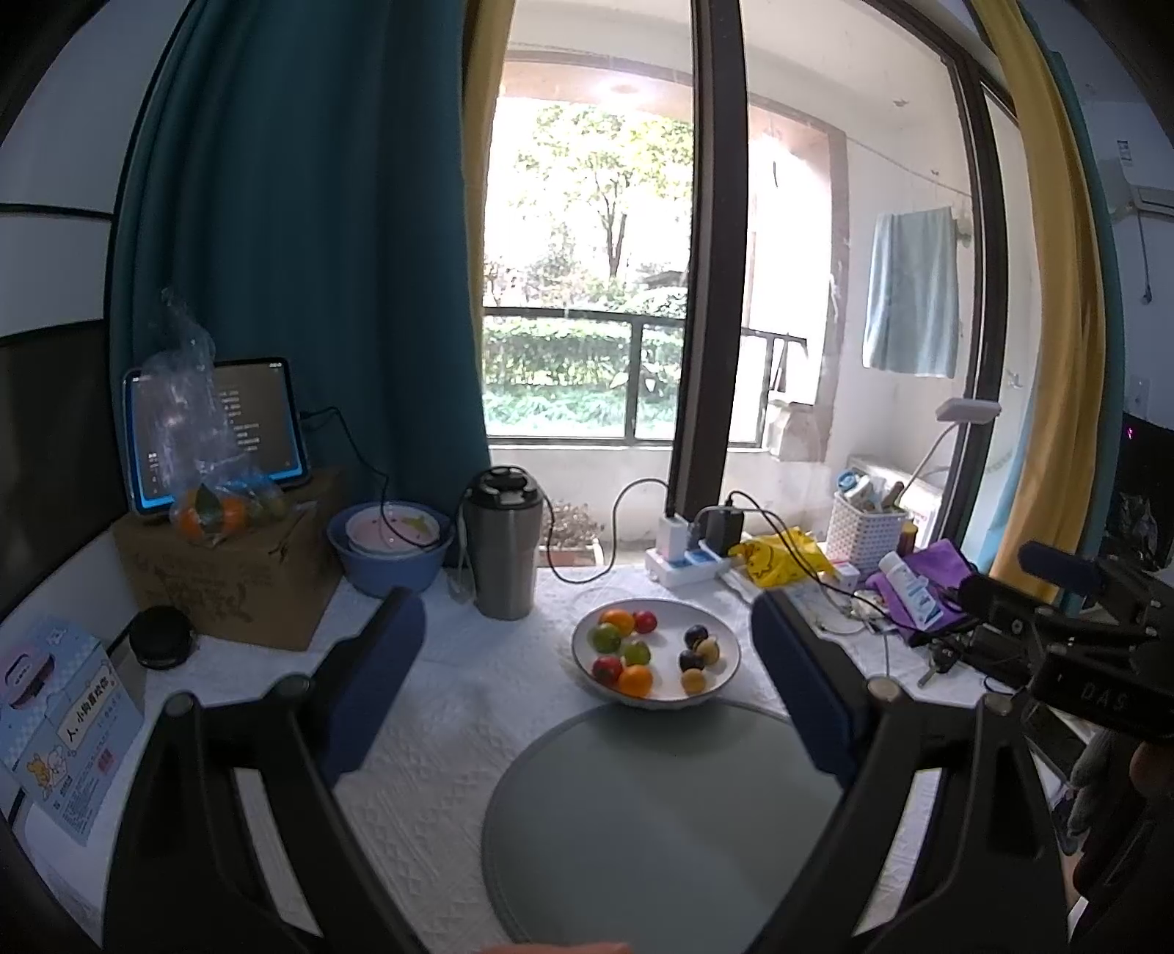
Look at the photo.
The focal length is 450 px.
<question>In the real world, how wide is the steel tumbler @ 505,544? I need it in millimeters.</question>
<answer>~86 mm.</answer>
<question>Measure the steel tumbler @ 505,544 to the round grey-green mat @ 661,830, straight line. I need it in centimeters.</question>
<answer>~32.5 cm.</answer>
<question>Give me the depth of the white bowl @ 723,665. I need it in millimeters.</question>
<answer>~427 mm.</answer>
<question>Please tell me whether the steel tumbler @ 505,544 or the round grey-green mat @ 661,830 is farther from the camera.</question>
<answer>The steel tumbler.</answer>
